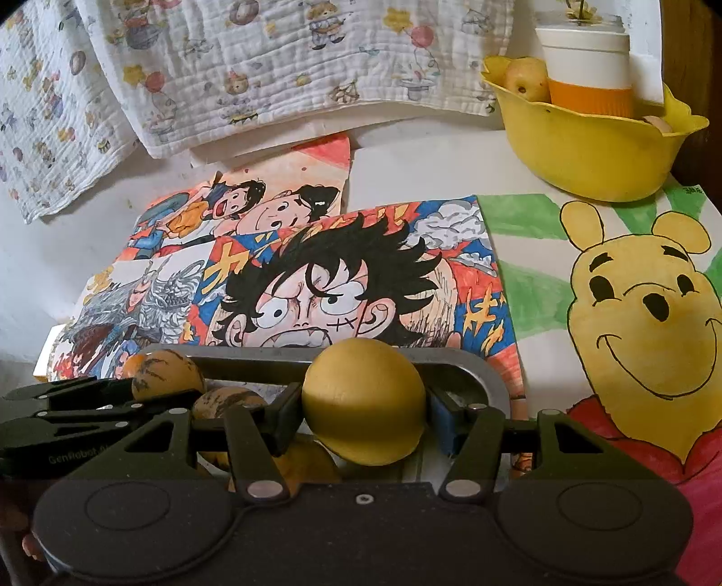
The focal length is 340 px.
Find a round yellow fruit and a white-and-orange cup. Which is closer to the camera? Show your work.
Round yellow fruit: at (364, 400), depth ≈ 12.1 cm
White-and-orange cup: at (587, 71), depth ≈ 16.5 cm
Depths: 12.1 < 16.5
Answer: round yellow fruit
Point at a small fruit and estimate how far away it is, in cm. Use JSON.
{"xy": [525, 80], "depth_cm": 22.9}
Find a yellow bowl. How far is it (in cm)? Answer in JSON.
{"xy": [587, 149], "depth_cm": 18.9}
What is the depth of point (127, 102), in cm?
27.0
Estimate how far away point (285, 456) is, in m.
0.12
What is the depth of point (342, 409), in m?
0.12
